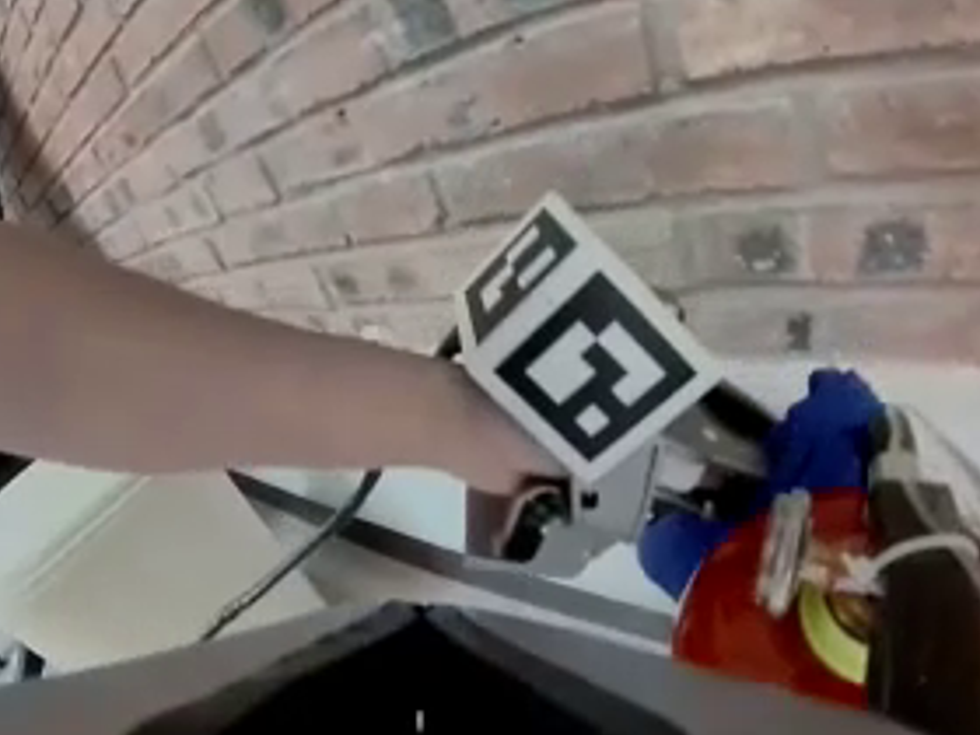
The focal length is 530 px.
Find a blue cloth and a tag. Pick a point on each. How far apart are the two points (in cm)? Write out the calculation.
Blue cloth: pixel (820, 435), depth ≈ 20.7 cm
Tag: pixel (565, 330), depth ≈ 17.3 cm
Difference across the image ≈ 14.2 cm
Depth difference = 20.7 - 17.3 = 3.4 cm
Distance = √(difference across the image² + depth difference²) = √(14.2² + 3.4²) = 14.6 cm
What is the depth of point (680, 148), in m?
0.27
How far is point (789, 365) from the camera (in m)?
0.31
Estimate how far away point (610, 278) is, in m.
0.17
